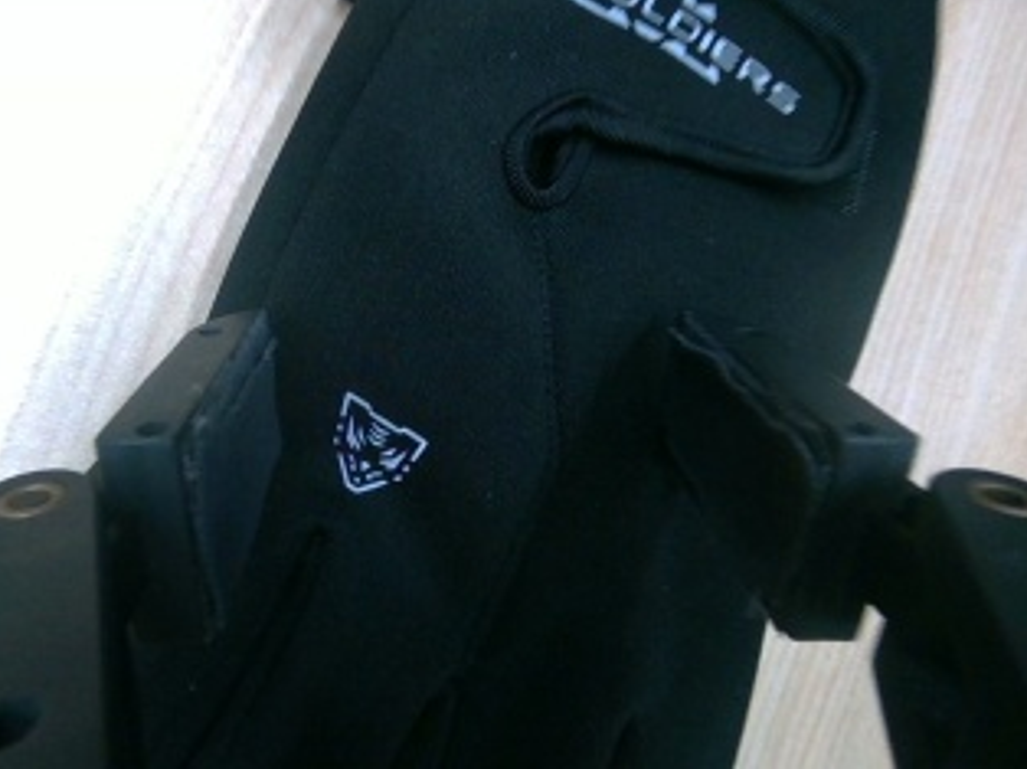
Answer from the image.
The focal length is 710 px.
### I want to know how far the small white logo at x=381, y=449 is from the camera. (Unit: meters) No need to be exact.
approx. 0.10 meters

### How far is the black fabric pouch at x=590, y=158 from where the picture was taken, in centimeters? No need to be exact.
approx. 10 centimeters

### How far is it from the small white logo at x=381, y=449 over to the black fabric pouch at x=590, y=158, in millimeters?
approx. 50 millimeters

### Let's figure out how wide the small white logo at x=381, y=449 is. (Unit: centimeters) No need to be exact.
approx. 1 centimeter

